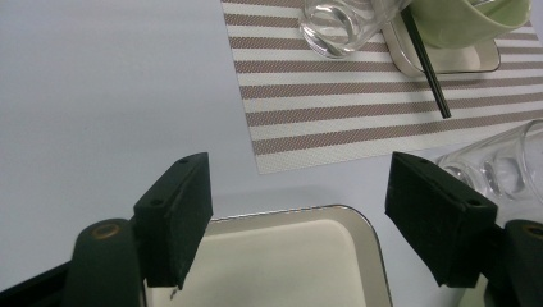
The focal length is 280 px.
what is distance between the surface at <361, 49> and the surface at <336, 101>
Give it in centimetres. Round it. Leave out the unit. 7
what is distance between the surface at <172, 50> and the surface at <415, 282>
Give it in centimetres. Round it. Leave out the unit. 26
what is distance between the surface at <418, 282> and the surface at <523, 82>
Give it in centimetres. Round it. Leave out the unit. 31
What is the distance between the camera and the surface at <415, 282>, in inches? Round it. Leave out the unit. 9
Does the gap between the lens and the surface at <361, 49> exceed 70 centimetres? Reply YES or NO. NO
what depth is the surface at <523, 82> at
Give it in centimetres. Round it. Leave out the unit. 35
